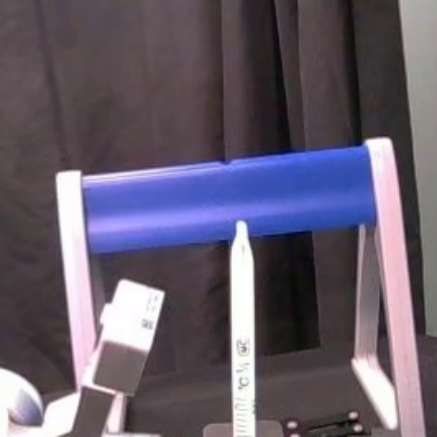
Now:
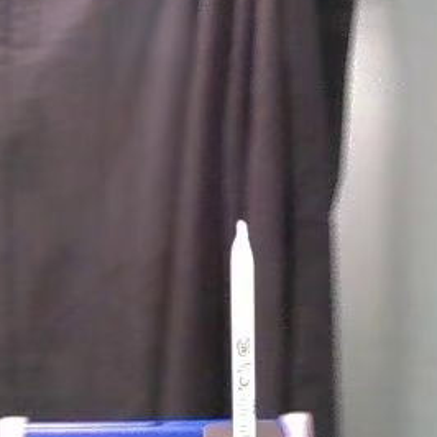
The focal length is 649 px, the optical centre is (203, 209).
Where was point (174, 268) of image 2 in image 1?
[224, 61]
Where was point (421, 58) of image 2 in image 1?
out of view
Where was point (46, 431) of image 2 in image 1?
[105, 181]
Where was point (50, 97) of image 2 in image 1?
out of view
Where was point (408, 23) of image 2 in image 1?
out of view
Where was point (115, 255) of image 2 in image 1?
[160, 63]
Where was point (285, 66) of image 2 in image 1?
out of view
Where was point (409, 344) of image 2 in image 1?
out of view
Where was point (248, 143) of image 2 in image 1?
out of view
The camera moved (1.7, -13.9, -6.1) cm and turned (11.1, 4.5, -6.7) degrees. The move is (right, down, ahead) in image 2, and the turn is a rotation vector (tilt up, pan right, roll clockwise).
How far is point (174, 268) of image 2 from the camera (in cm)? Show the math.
In image 1: (224, 61)
Lens distortion: small
Corrected for the turn = (224, 61) rotated by (-11.1, -4.5, 6.7) degrees = (183, 189)
Disparity in y = 189 − 268 = -79 px
Pixels from centre = 189 − 209 = -20 px
Depth = (focal length × move down − pixels from centre × move ahead) ÷ disparity = (649 × (-13.9) − (-20) × (-6.1)) ÷ (-79) = (-9021.1 − 122) ÷ (-79) = -9143.1 ÷ (-79) = 115.7 cm
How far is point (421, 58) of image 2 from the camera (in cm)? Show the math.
In image 1: out of view, so can't triangulate
Estimated depth ≈ 115.8 cm
